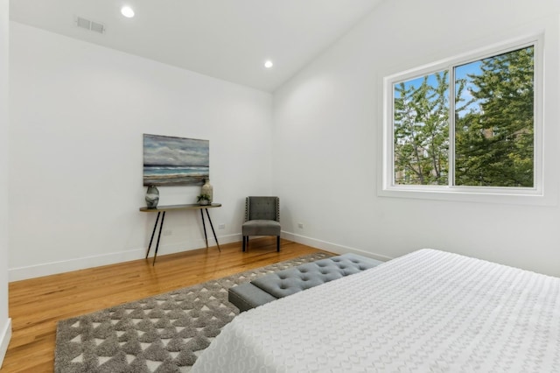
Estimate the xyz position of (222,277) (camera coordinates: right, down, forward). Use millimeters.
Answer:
(-682, 1077, 3213)

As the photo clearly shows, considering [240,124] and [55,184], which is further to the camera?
[240,124]

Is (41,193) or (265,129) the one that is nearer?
(41,193)

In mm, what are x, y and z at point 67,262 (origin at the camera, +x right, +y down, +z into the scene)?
(-2669, 952, 3398)

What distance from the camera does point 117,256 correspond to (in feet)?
12.3

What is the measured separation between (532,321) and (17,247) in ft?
14.9

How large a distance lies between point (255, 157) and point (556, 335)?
463 cm

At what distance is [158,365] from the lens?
169 cm

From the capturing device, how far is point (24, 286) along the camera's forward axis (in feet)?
9.72

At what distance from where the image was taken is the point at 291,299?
137 cm

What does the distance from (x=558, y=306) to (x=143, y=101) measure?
15.2 feet

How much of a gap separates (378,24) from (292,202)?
9.94 feet

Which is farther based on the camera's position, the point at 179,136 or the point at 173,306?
the point at 179,136

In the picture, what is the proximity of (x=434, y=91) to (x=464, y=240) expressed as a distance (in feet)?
5.96

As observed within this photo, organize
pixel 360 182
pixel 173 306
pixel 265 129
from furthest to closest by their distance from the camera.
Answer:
pixel 265 129
pixel 360 182
pixel 173 306

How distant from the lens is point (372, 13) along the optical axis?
3701 millimetres

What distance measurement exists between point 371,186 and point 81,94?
13.2 feet

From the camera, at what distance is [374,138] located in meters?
3.71

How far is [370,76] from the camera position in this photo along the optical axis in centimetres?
375

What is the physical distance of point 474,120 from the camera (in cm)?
299

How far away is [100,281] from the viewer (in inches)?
122

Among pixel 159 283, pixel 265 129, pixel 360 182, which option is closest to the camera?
pixel 159 283

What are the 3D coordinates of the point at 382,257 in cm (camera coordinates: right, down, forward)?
(138, 95, 362)
